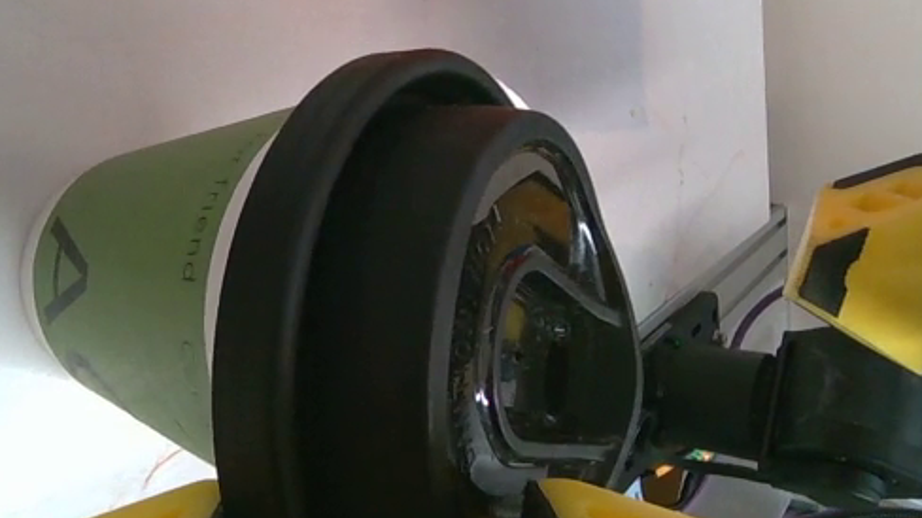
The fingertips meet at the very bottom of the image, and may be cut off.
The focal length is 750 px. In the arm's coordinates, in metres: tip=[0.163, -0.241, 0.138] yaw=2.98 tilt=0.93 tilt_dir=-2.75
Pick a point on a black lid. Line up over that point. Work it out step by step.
Black lid: pixel (390, 354)
Going straight down, the gripper lands at: (383, 515)
Error right in the image ≈ -0.007 m
Error up in the image ≈ 0.022 m
Image right, in the arm's axes = (cos(yaw), sin(yaw)) = (cos(2.98), sin(2.98)) = (-0.987, 0.161)
Image up, in the arm's axes = (-sin(yaw), cos(yaw)) = (-0.161, -0.987)
Move = error right · image right + error up · image up = -0.007 · (-0.987, 0.161) + 0.022 · (-0.161, -0.987) = (0.003, -0.023) m
Target = tip + move = (0.163, -0.241) + (0.003, -0.023) = (0.166, -0.264) m
Length of the move = √(0.003² + (-0.023)²) = 0.023 m
Lined up before moving (within 0.02 m)? 0.023 ≥ 0.02, so no
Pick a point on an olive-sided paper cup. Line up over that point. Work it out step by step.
Olive-sided paper cup: pixel (144, 278)
Going straight down, the gripper lands at: (383, 515)
Error right in the image ≈ -0.003 m
Error up in the image ≈ 0.028 m
Image right, in the arm's axes = (cos(yaw), sin(yaw)) = (cos(2.98), sin(2.98)) = (-0.987, 0.161)
Image up, in the arm's axes = (-sin(yaw), cos(yaw)) = (-0.161, -0.987)
Move = error right · image right + error up · image up = -0.003 · (-0.987, 0.161) + 0.028 · (-0.161, -0.987) = (-0.002, -0.028) m
Target = tip + move = (0.163, -0.241) + (-0.002, -0.028) = (0.161, -0.269) m
Length of the move = √((-0.002)² + (-0.028)²) = 0.028 m
Lined up before moving (within 0.02 m)? 0.028 ≥ 0.02, so no
